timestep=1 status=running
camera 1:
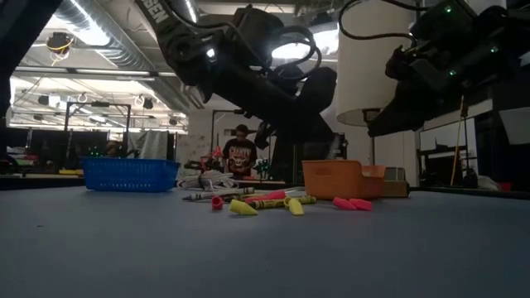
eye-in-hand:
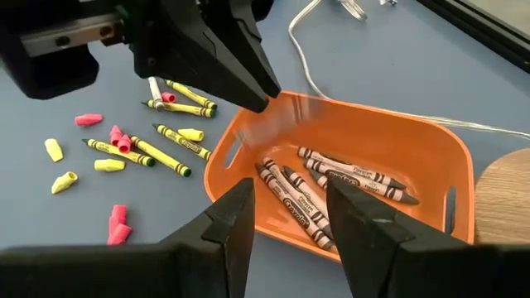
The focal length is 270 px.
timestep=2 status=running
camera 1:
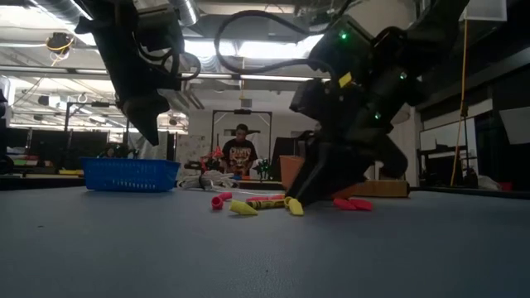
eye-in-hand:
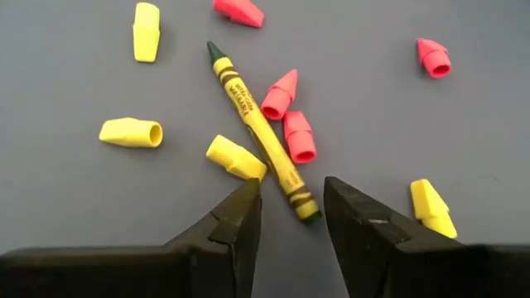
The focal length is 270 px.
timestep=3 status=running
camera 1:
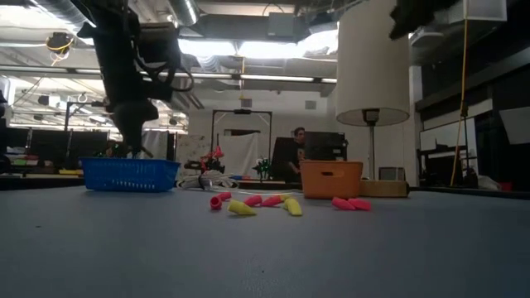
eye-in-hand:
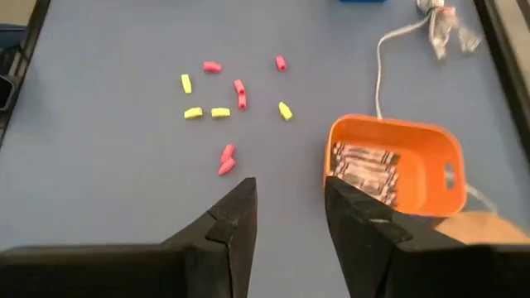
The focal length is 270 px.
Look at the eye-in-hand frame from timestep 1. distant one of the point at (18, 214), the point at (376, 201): point at (18, 214)
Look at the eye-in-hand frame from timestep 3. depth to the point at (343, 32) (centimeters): 44
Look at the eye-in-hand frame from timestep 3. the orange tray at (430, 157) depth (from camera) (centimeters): 34
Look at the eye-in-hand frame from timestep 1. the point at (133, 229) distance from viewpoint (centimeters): 22
